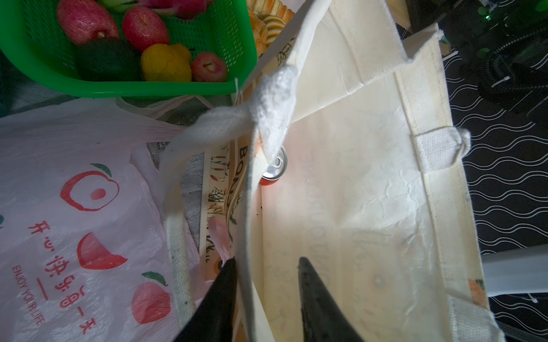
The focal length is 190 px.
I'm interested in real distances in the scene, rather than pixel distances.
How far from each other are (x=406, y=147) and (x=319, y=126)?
103 millimetres

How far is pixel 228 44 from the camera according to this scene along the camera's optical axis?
327 mm

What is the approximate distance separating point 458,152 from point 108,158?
0.408 meters

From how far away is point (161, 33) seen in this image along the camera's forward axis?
0.281 meters

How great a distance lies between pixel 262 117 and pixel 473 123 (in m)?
0.752

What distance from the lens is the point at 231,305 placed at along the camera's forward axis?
76 mm

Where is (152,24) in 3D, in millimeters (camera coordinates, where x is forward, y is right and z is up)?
(272, -166, 181)

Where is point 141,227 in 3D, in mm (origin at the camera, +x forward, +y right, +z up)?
(275, -183, -90)

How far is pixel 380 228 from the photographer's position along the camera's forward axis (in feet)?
0.758

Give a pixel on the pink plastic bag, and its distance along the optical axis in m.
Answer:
[74, 207], 0.247 m

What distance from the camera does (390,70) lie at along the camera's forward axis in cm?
13.1

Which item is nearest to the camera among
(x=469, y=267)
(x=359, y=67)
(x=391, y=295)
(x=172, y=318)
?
(x=359, y=67)

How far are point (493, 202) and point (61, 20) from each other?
952 mm

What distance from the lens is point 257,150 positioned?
0.251 feet

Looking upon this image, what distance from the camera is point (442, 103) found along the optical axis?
0.559 ft

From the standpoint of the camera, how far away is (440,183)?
0.189m

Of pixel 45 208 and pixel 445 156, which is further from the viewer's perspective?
pixel 45 208

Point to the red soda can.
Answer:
(274, 173)

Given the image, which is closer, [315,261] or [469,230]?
[469,230]
